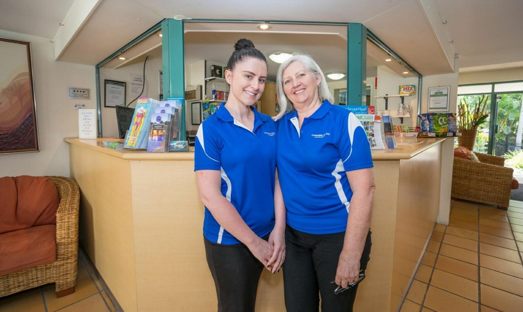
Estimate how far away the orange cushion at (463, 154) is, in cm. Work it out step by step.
Edges: (453, 151), (470, 155)
Real span ≈ 30.8 cm
Span in pixels = √((470 − 453)² + (155 − 151)²) = 17 px
Focal length ≈ 270 px
Distance from the camera = focal length × real span / span in pixels = 270 × 30.8 / 17 = 489.2 cm
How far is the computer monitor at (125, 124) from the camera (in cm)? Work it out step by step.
Edges: (126, 106), (119, 138)
Real span ≈ 33.1 cm
Span in pixels = √((126 − 119)² + (138 − 106)²) = 33 px
Distance from the camera = focal length × real span / span in pixels = 270 × 33.1 / 33 = 270.8 cm
